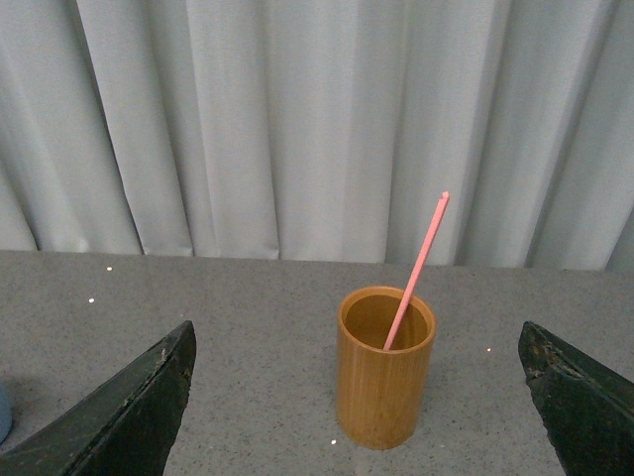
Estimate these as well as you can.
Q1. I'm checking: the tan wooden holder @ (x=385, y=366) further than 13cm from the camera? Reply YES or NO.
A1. YES.

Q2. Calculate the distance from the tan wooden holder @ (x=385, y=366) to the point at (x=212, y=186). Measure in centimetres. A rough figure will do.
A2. 37cm.

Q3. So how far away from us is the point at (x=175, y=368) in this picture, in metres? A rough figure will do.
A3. 0.09m.

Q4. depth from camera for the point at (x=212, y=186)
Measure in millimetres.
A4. 564mm.

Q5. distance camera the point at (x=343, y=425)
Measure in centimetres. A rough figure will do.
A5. 38cm.

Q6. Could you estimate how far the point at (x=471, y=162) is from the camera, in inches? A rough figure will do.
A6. 22in.

